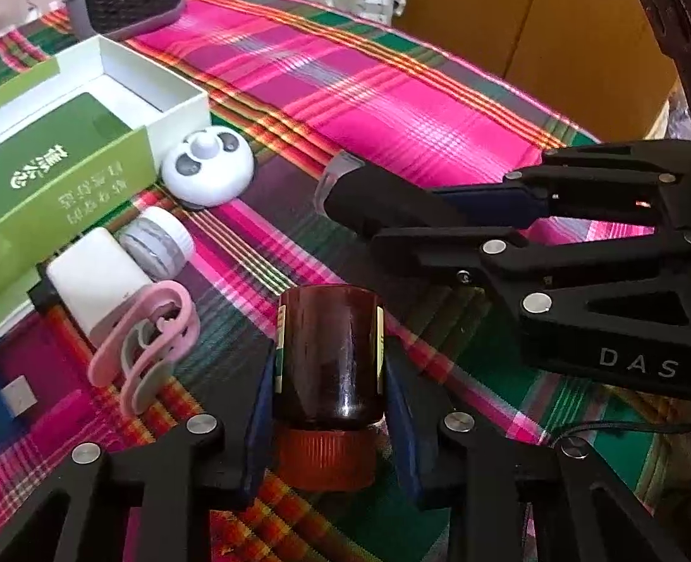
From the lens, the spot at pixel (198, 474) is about 2.6 in away.
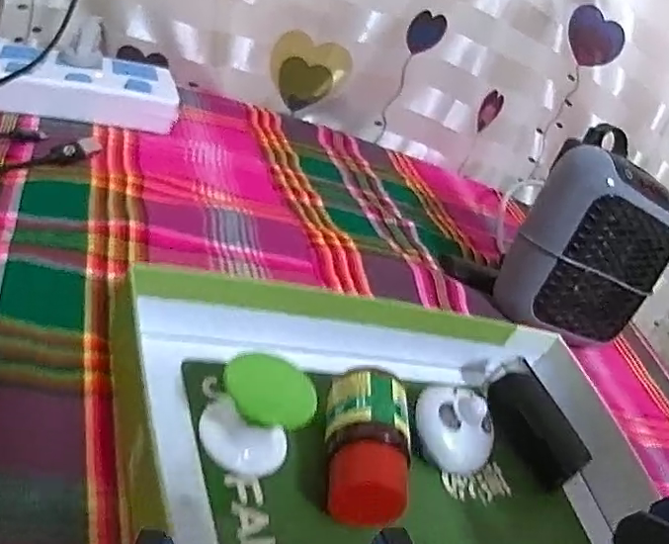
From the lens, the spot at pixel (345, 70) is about 20.7 in away.
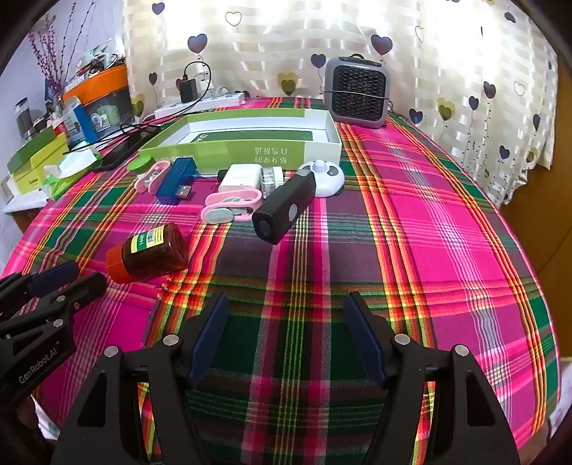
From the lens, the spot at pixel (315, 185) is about 7.2 in away.
